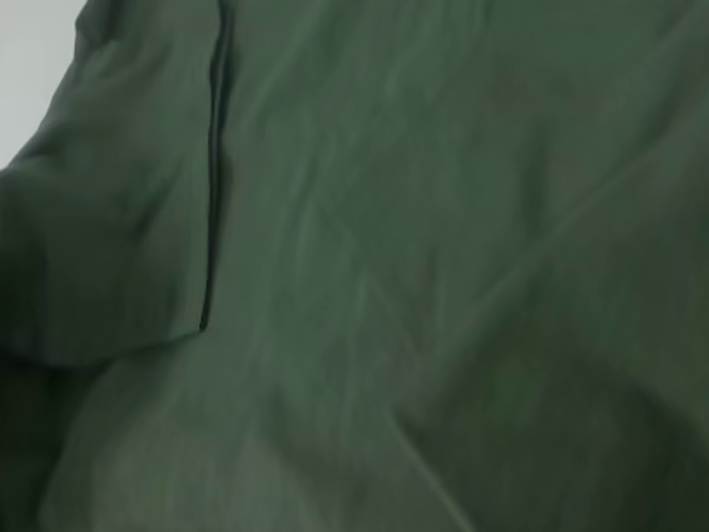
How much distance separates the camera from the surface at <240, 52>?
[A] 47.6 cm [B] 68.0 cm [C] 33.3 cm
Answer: [A] 47.6 cm
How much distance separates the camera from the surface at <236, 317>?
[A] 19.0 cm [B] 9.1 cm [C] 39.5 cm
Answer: [C] 39.5 cm
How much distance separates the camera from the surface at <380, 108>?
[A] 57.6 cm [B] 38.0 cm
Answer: [B] 38.0 cm
